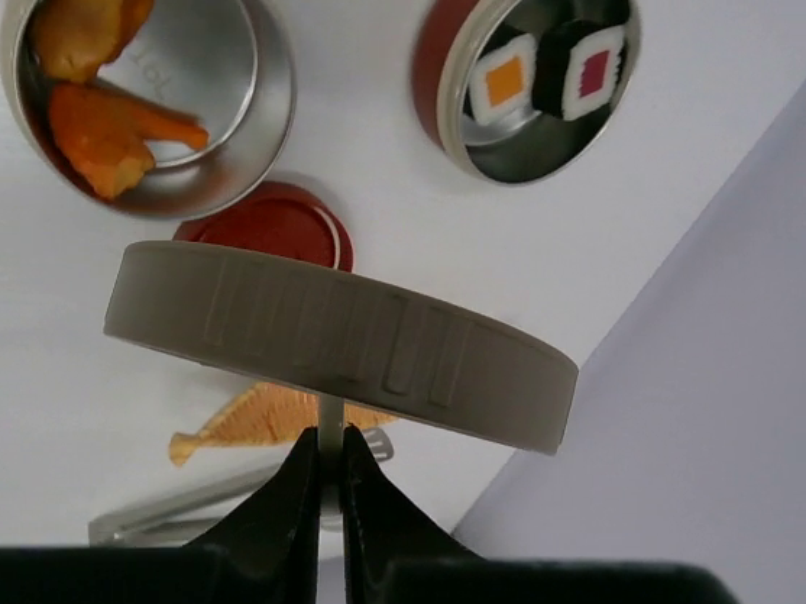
closest to lens, the orange boat-shaped tray at (261, 420) or the red round tin at (431, 65):
red round tin
object length the round grey-beige lid at (337, 349) (centimeters):
9.6
breadth of the round grey-beige lid at (337, 349) (centimeters):
1.9
camera depth of the round grey-beige lid at (337, 349) (centimeters):
9.1
